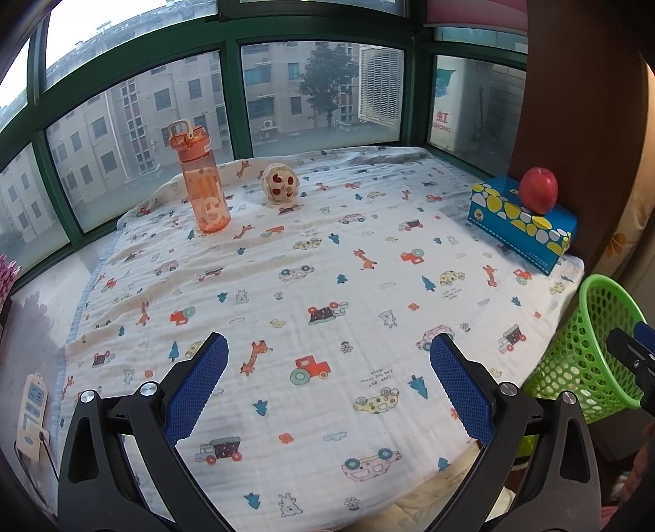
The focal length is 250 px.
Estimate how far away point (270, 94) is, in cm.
57.7
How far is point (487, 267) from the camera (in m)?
0.375
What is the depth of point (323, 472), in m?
0.179
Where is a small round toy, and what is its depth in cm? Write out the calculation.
Position in the image: (281, 184)
Edges: (261, 183), (299, 186)
Size in pixels = sqrt((299 - 261)**2 + (186 - 183)**2) = 38 px
Actual size ~ 8.3 cm
Depth = focal length * actual size / size in pixels = 250 * 8.3 / 38 = 54.6 cm
